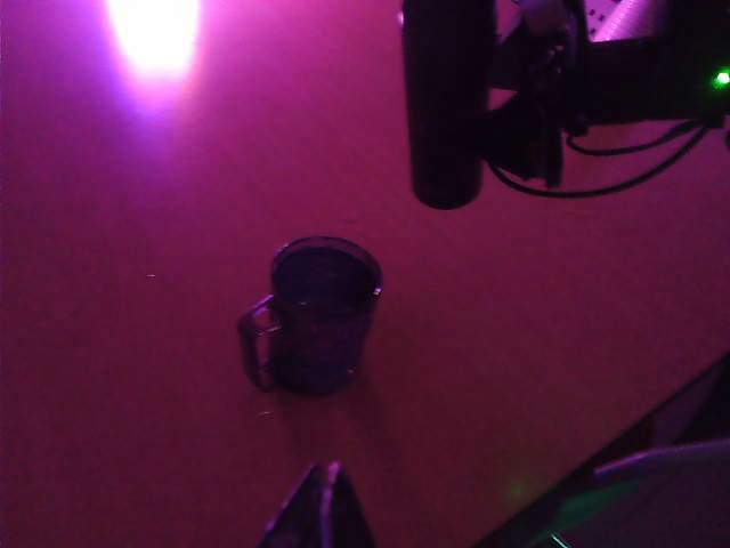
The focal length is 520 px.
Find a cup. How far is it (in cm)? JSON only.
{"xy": [319, 314], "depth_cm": 33.7}
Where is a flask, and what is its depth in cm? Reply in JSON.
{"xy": [448, 103], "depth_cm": 37.2}
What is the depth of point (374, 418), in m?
0.40
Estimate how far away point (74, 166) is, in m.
0.56
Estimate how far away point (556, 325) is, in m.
0.51
